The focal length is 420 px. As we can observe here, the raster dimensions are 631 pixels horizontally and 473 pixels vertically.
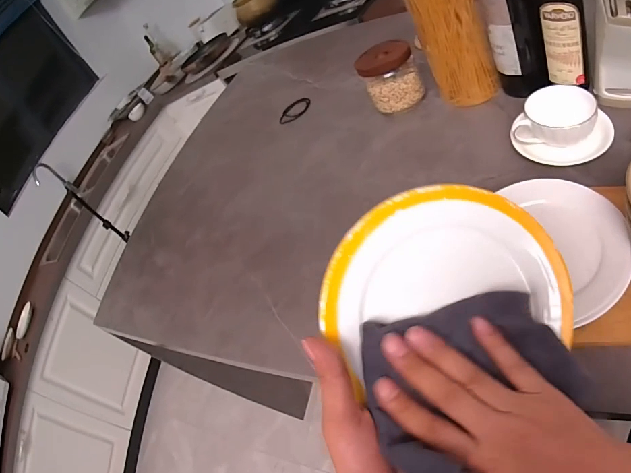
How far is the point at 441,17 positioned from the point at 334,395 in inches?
19.12

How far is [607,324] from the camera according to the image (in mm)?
293

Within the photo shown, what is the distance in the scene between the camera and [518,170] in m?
0.465

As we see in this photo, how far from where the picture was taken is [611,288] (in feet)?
0.974

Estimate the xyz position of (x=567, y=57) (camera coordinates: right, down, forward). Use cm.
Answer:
(30.6, -25.6, 44.6)

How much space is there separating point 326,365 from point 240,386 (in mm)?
722

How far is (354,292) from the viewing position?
0.910ft

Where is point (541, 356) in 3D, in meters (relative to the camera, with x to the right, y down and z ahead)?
(0.152, 0.082, 0.245)

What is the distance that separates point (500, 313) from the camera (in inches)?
10.05

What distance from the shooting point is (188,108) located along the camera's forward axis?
2.276m

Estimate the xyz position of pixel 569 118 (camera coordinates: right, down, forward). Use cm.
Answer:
(27.7, -14.9, 40.2)

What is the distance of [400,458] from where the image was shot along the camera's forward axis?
8.83 inches

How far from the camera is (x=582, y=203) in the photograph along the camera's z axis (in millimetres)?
339

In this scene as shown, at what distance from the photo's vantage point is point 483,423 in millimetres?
222
